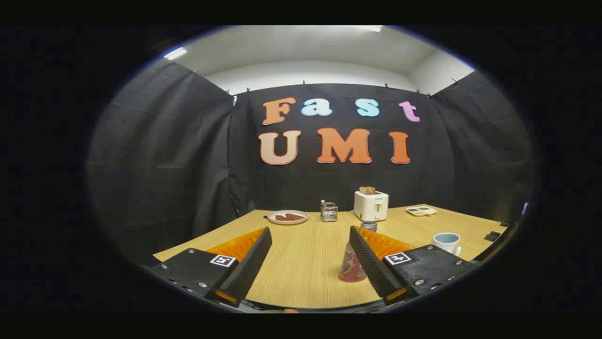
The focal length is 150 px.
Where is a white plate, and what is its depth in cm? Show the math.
Pixel: (283, 212)
Endpoints: (267, 217), (308, 217)
Span in the image = 308 − 267 = 41 px
Physical span ≈ 21.1 cm
Depth = focal length × physical span ÷ span in the image = 150 × 21.1 ÷ 41 = 77.2 cm
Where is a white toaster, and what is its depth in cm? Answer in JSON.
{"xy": [370, 204], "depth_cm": 63.3}
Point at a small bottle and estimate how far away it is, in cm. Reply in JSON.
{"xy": [352, 274], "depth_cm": 22.8}
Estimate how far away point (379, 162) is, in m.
0.861
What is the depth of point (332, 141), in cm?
89.8
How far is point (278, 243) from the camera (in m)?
0.475
